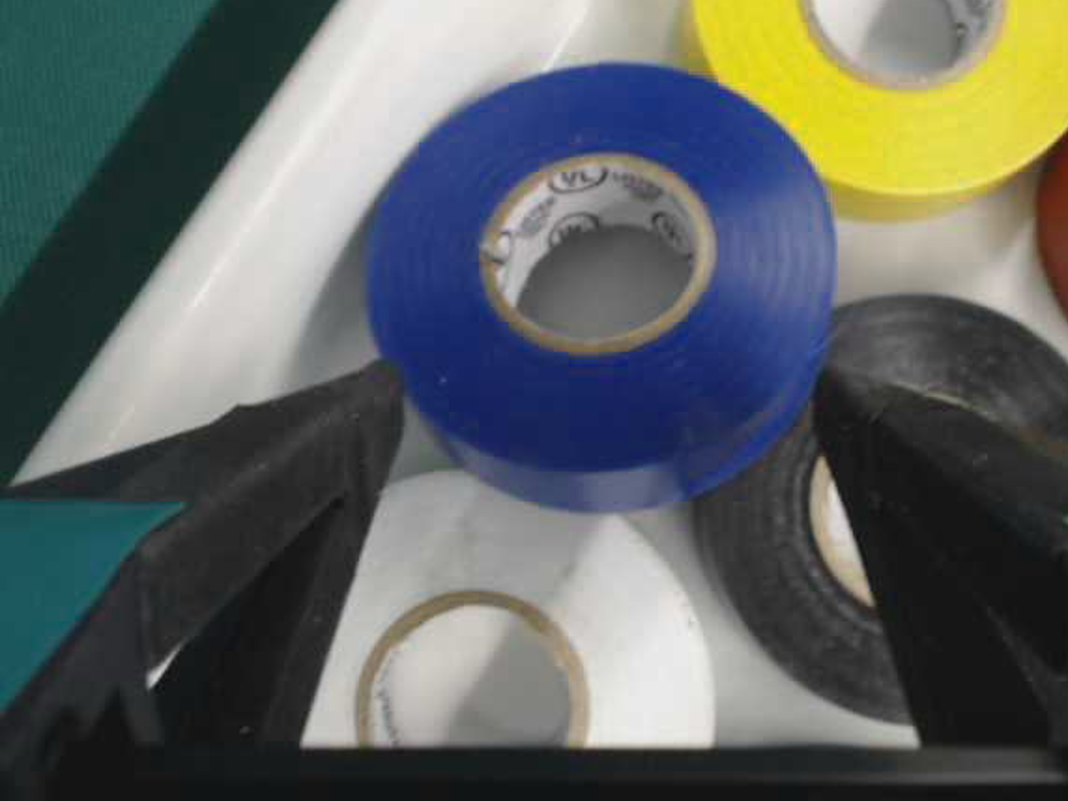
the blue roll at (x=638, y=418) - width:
7.0cm
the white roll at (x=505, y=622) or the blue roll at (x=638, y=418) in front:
The blue roll
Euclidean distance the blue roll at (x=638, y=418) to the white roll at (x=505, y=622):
5.7cm
